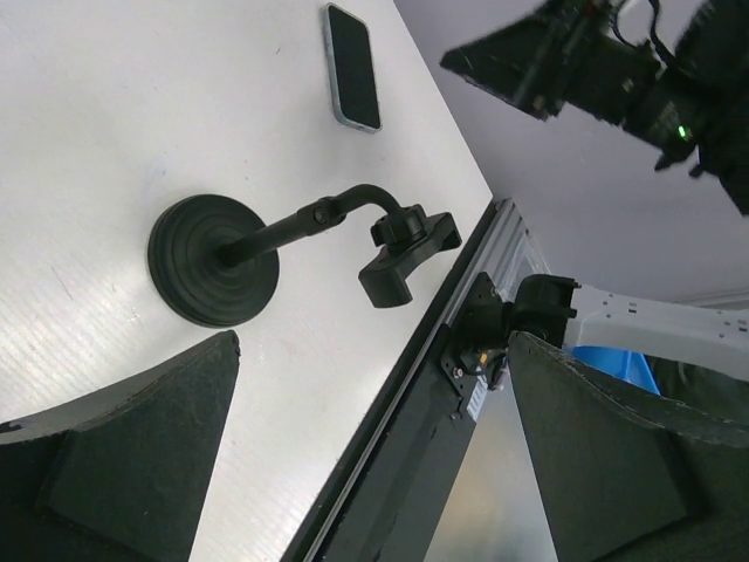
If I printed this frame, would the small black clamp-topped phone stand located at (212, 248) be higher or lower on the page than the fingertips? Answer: Higher
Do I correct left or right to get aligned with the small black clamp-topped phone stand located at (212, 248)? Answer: Left
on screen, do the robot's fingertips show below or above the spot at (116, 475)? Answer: Above
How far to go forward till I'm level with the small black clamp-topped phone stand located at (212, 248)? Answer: 178mm
